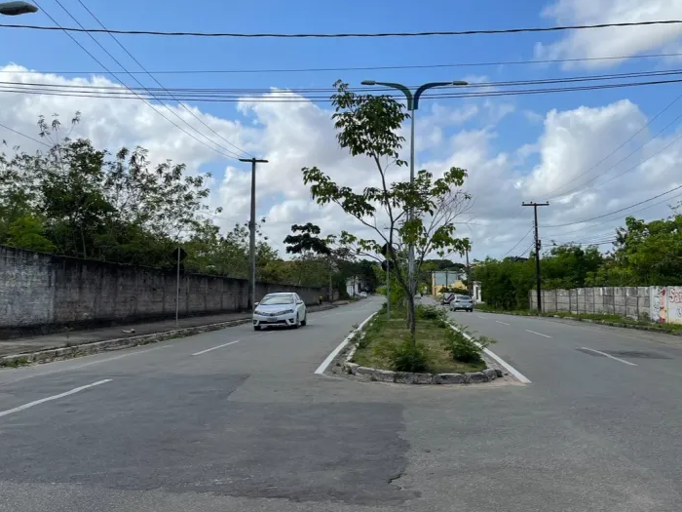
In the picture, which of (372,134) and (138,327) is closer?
(372,134)

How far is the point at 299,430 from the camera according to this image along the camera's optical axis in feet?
23.7

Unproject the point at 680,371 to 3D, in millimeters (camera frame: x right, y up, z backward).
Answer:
(6893, -2335, -13278)

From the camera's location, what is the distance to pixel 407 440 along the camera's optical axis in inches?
271

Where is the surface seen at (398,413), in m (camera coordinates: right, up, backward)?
(0.76, -2.05, -8.43)

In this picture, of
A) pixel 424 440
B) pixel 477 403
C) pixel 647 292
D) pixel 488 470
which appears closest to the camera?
pixel 488 470

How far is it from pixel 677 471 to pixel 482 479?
1.81 m

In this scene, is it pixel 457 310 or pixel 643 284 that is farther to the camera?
pixel 457 310

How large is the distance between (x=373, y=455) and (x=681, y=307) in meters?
28.9

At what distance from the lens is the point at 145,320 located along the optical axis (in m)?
27.3

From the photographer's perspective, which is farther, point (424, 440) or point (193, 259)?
point (193, 259)

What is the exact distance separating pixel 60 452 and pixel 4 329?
13354 mm

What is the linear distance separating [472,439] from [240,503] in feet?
10.0

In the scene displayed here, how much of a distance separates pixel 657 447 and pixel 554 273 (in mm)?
57212

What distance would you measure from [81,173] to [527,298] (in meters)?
45.2

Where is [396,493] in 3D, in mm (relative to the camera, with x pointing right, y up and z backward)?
(434, -1881, -5099)

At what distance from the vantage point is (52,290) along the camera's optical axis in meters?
20.0

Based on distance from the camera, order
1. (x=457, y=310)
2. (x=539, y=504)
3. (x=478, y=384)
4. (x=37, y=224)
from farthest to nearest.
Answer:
(x=457, y=310) > (x=37, y=224) > (x=478, y=384) > (x=539, y=504)

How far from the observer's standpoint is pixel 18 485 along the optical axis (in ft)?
17.0

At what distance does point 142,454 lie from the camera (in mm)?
6123

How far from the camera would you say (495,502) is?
193 inches

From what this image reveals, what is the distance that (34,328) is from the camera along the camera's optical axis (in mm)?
19164

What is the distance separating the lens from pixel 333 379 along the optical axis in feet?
37.9
